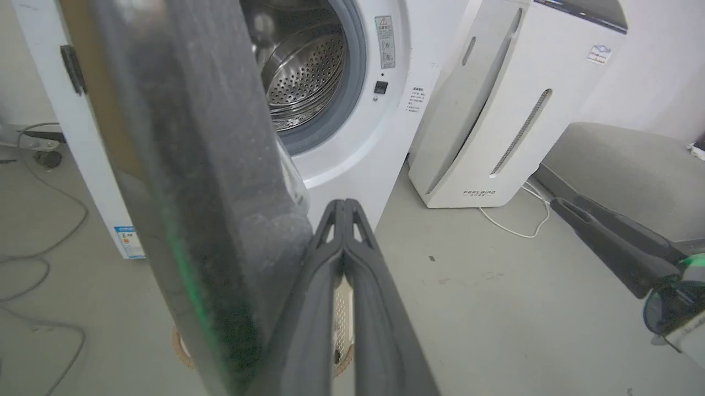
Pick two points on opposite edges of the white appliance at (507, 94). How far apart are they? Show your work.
Real span ≈ 41.6 cm
Edges: (453, 61), (564, 129)
Span in the image = √((564 − 453)² + (129 − 61)²) = 130 px
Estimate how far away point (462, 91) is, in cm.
81.1
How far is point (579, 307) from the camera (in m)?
0.792
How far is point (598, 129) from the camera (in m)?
1.197
